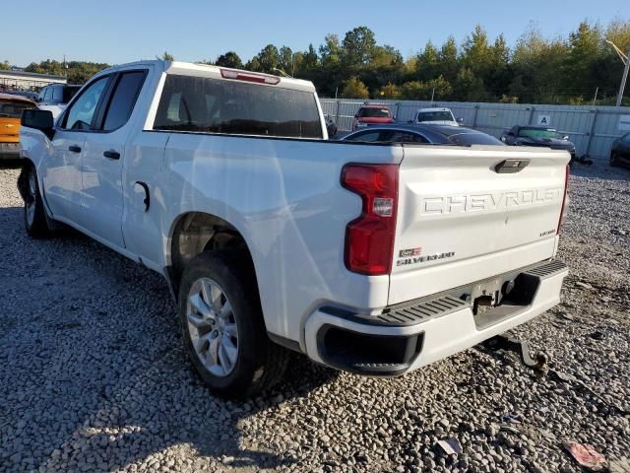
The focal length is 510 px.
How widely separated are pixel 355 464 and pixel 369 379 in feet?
2.79

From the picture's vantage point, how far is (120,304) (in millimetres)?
4301

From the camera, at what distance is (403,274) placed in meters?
2.31

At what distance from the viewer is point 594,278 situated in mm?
5828

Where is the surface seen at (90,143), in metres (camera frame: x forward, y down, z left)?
(4.33, -0.79, 1.92)

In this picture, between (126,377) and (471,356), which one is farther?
(471,356)

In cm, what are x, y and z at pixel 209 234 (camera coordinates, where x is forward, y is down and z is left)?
(349, -2, 73)

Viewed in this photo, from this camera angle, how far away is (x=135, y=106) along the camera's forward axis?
3.87m

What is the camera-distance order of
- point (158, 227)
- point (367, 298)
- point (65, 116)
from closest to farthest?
1. point (367, 298)
2. point (158, 227)
3. point (65, 116)

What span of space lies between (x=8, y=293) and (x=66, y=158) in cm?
135

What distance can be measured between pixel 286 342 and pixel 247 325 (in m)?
0.28

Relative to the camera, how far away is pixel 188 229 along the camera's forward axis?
339 centimetres

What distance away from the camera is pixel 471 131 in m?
11.5

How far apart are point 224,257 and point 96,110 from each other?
2.46 metres

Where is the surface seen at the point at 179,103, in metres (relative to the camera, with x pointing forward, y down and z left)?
(3.92, -1.02, 1.05)

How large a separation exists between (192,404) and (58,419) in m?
0.70

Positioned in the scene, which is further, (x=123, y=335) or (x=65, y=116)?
(x=65, y=116)

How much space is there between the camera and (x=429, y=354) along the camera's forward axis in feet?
7.72

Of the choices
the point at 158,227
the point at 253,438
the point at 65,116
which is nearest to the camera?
the point at 253,438

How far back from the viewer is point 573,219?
9578mm

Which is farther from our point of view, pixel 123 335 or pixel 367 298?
pixel 123 335

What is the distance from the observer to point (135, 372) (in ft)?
10.6

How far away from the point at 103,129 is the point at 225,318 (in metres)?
2.31
